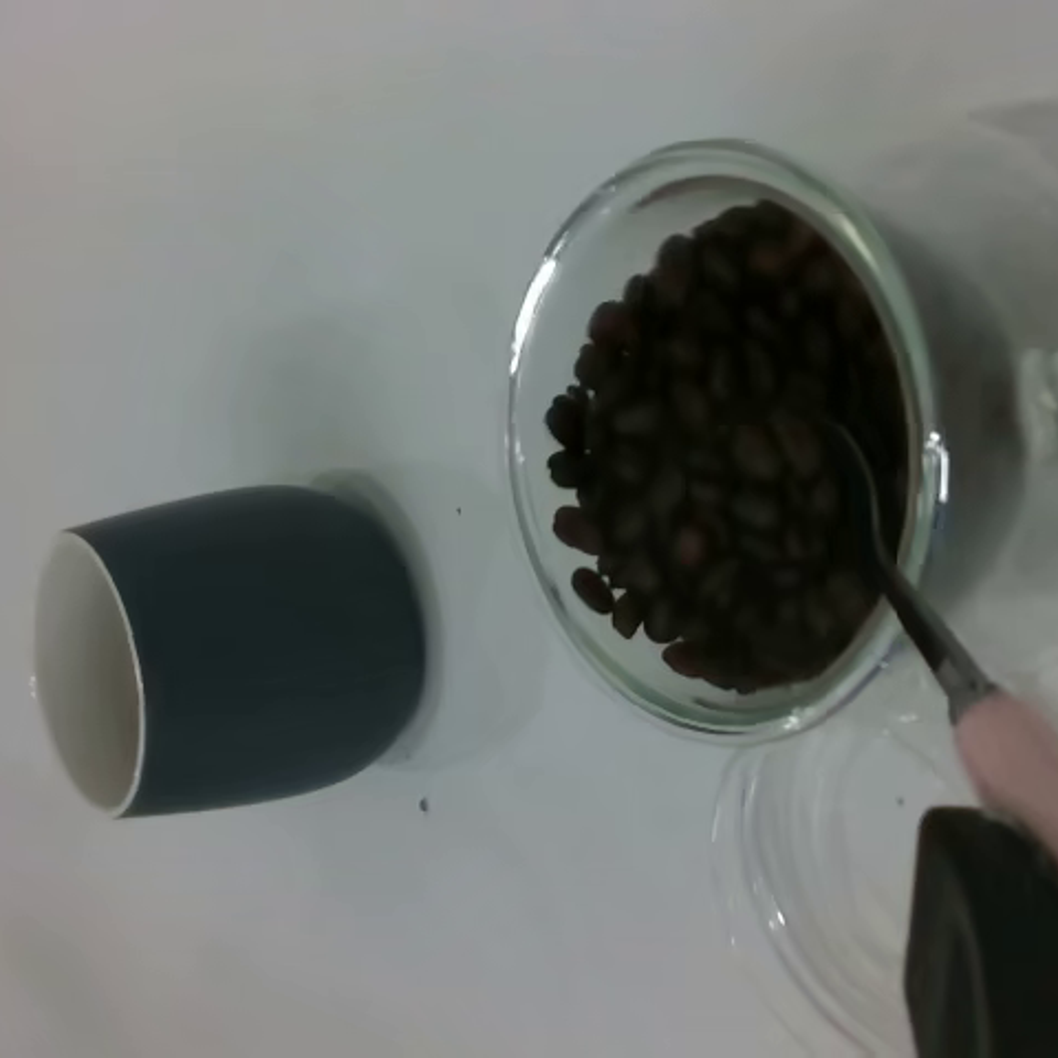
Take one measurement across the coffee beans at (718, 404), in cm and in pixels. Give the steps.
Actual span ≈ 7.4 cm
Opposite edges: (696, 677), (735, 209)
Span in the image = sqrt((735 - 696)^2 + (677 - 209)^2) = 470 px
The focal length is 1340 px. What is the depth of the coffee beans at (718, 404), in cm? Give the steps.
Distance from the camera = focal length * actual span / span in the image = 1340 * 7.4 / 470 = 21.1 cm
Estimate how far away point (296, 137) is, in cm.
41.7
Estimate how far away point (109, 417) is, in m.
0.55
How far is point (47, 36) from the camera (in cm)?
54.7
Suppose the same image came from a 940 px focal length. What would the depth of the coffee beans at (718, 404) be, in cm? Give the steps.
Distance from the camera = focal length * actual span / span in the image = 940 * 7.4 / 470 = 14.8 cm
